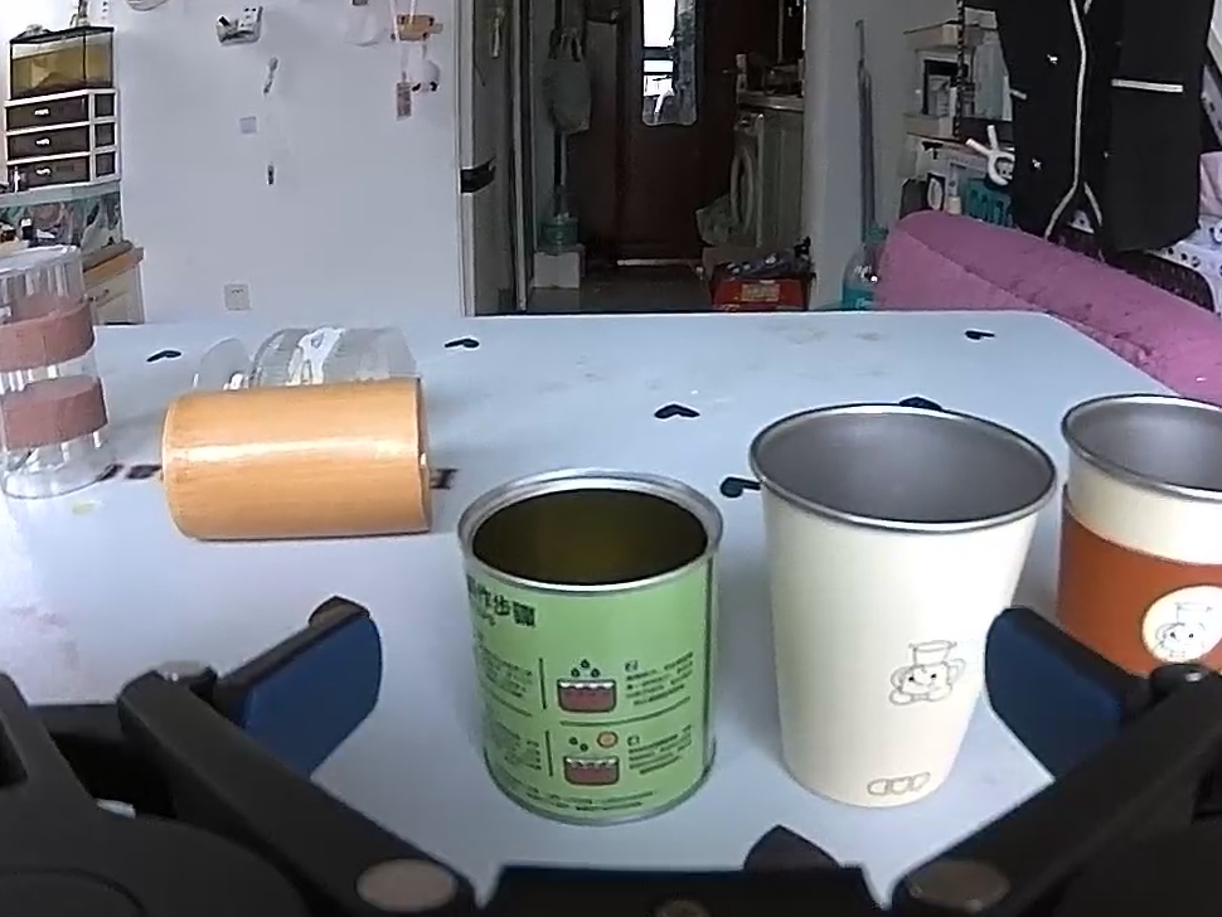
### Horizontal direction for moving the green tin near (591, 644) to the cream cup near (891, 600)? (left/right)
right

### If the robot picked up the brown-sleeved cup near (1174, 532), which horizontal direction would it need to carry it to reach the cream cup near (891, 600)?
left

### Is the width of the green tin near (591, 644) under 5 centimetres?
No.

